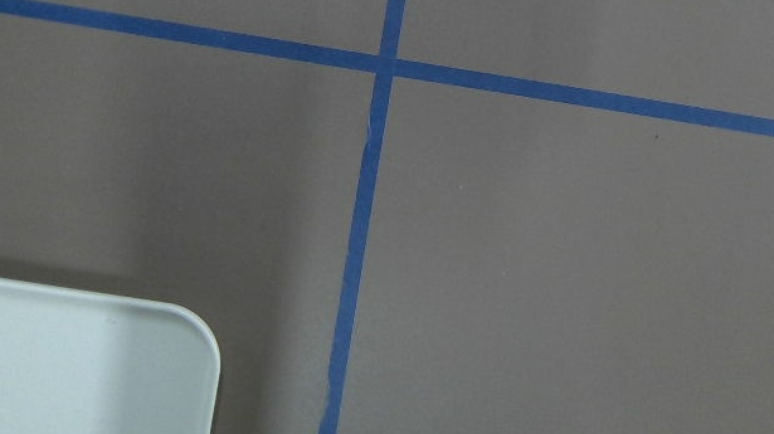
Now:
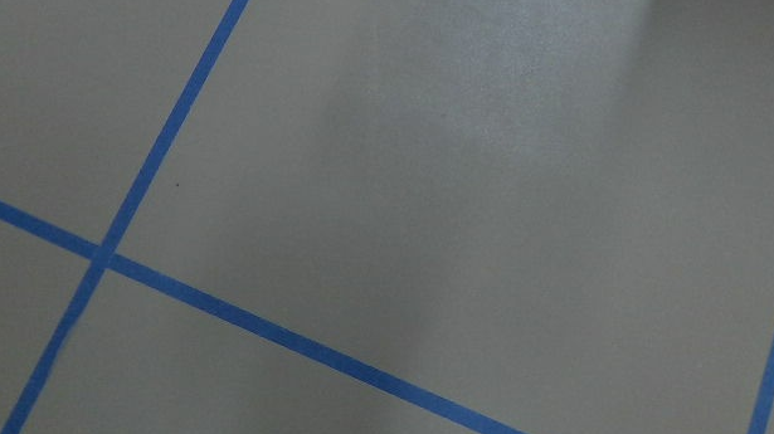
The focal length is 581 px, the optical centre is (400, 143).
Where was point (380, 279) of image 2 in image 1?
out of view
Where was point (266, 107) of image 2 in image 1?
out of view
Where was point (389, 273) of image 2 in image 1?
out of view
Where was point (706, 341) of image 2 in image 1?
out of view
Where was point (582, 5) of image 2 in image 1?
out of view
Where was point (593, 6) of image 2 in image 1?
out of view
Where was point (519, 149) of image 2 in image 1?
out of view
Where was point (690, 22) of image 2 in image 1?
out of view
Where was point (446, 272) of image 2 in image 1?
out of view
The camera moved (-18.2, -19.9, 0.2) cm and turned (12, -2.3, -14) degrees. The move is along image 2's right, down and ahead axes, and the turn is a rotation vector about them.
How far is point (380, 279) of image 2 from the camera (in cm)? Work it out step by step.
Same point in image 1: out of view, so can't triangulate
Depth by eye ≈ 35.7 cm
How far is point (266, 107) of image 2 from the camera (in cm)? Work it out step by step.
Same point in image 1: out of view, so can't triangulate
Depth by eye ≈ 37.7 cm
